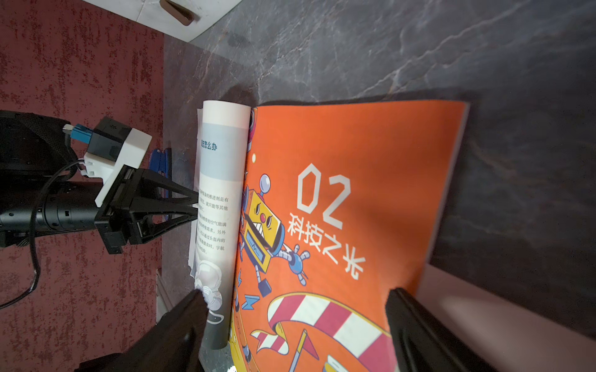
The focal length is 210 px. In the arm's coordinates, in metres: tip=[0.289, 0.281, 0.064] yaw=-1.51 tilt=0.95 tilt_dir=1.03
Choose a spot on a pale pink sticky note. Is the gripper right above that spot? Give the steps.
Pale pink sticky note: at (483, 309)
Going straight down, the gripper lands at: (356, 273)
Error right in the picture ~ 0.057 m
Error up in the picture ~ 0.002 m
Picture right, in the arm's axes = (cos(yaw), sin(yaw)) = (cos(-1.51), sin(-1.51)) = (0.061, -0.998)
Picture up, in the arm's axes = (-sin(yaw), cos(yaw)) = (0.998, 0.061)
Move = error right * picture right + error up * picture up = 0.057 * (0.061, -0.998) + 0.002 * (0.998, 0.061) = (0.005, -0.057) m
New position = tip + move = (0.289, 0.281) + (0.005, -0.057) = (0.294, 0.224) m
Length of the move = sqrt(0.005**2 + (-0.057)**2) = 0.057 m
Lined up (within 0.02 m)? 0.057 >= 0.02, so no
